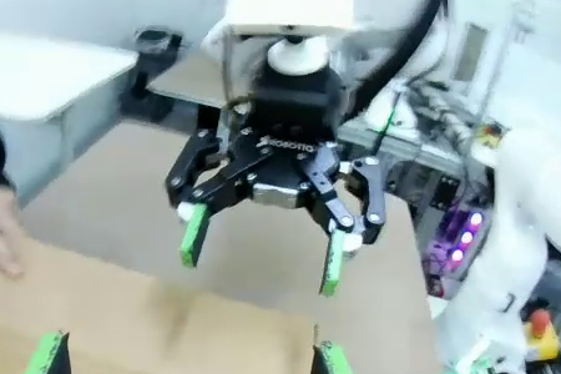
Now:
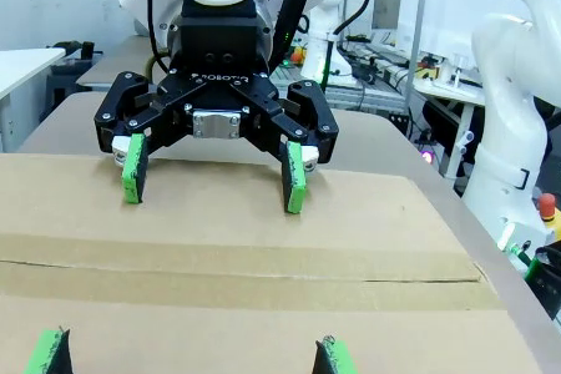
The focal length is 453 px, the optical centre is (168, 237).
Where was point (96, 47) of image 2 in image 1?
[183, 41]
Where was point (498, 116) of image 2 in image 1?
[498, 239]
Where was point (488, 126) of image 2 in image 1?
[488, 244]
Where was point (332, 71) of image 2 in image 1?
[393, 122]
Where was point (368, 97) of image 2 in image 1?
[424, 154]
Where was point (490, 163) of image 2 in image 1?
[480, 281]
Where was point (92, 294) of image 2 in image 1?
out of view
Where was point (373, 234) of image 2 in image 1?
out of view
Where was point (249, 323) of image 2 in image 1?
out of view
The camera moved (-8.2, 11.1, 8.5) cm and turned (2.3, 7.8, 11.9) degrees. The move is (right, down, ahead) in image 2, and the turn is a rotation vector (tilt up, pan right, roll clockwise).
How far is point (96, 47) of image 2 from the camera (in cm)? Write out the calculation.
In image 1: (183, 41)
Lens distortion: too large to triangulate
Estimated depth: about 322.1 cm
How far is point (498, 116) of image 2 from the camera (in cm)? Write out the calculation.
In image 1: (498, 239)
Lens distortion: too large to triangulate
Estimated depth: about 53.2 cm
